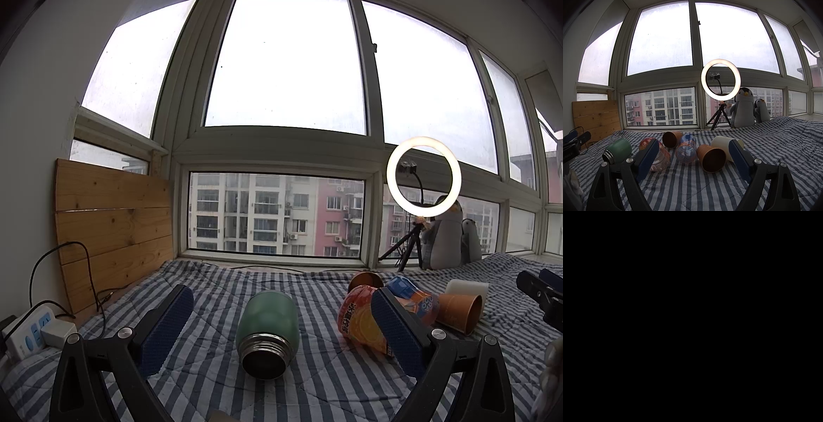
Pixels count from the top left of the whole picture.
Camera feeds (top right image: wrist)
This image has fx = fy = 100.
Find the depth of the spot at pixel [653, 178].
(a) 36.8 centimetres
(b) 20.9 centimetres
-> (b) 20.9 centimetres
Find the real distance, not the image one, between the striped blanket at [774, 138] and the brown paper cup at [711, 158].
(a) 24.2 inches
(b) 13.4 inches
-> (b) 13.4 inches
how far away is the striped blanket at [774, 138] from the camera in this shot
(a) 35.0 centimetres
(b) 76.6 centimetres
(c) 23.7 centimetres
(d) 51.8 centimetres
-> (a) 35.0 centimetres
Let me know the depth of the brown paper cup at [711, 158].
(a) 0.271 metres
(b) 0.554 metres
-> (a) 0.271 metres
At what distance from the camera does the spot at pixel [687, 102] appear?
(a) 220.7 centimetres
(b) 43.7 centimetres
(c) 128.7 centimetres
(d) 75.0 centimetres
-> (d) 75.0 centimetres
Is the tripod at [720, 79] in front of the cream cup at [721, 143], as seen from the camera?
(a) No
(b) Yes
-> (a) No
